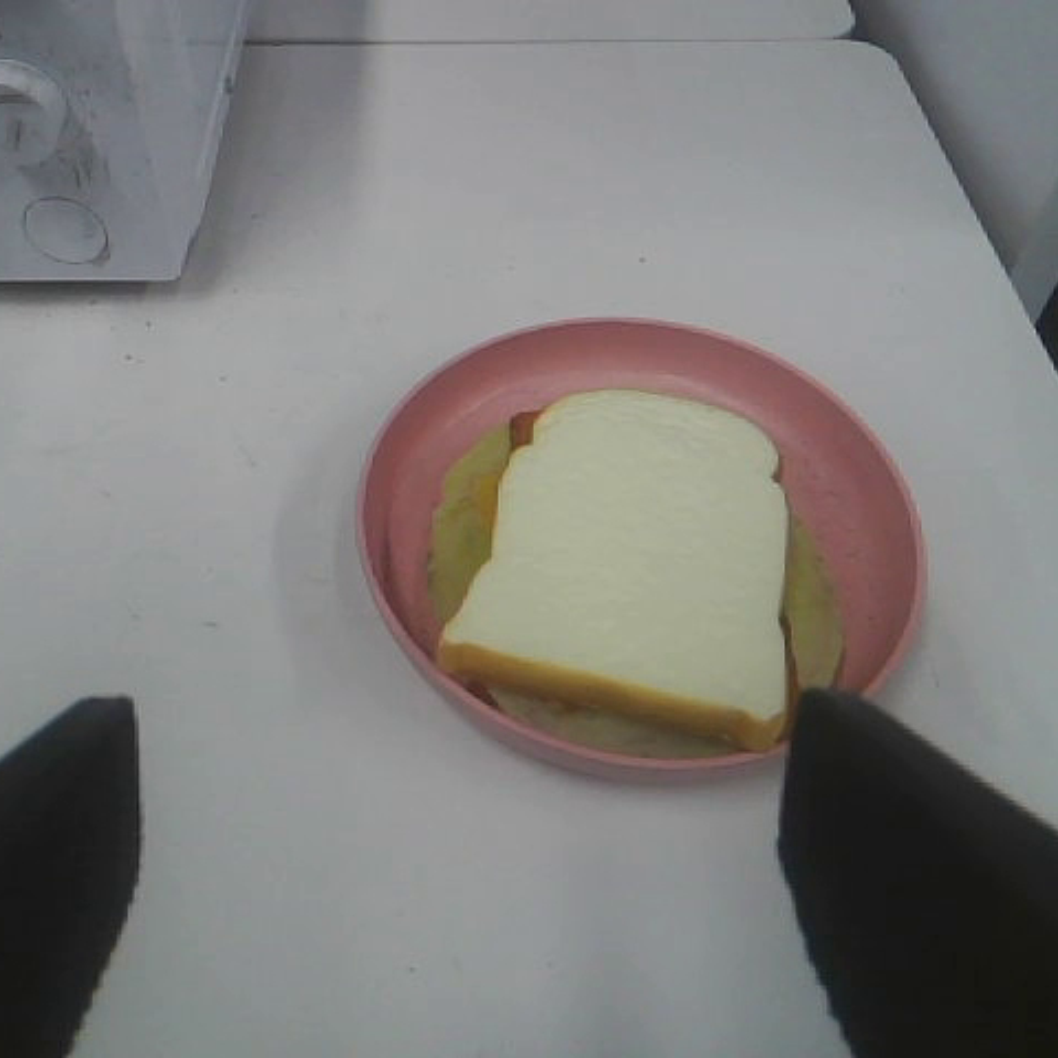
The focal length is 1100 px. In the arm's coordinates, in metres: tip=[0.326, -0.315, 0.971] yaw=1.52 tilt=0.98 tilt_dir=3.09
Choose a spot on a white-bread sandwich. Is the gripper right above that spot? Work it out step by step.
White-bread sandwich: pixel (627, 563)
Where the gripper would land: below the picture
Offset right in the picture ≈ 0.062 m
Offset up in the picture ≈ 0.149 m
Picture right, in the arm's axes = (cos(yaw), sin(yaw)) = (cos(1.52), sin(1.52)) = (0.051, 0.999)
Picture up, in the arm's axes = (-sin(yaw), cos(yaw)) = (-0.999, 0.051)
Move = offset right * picture right + offset up * picture up = 0.062 * (0.051, 0.999) + 0.149 * (-0.999, 0.051) = (-0.146, 0.070) m
Goal = tip + move = (0.326, -0.315) + (-0.146, 0.070) = (0.180, -0.245) m
Distance to move = sqrt((-0.146)^2 + 0.070^2) = 0.162 m
Lined up (within 0.02 m)? 0.162 >= 0.02, so no
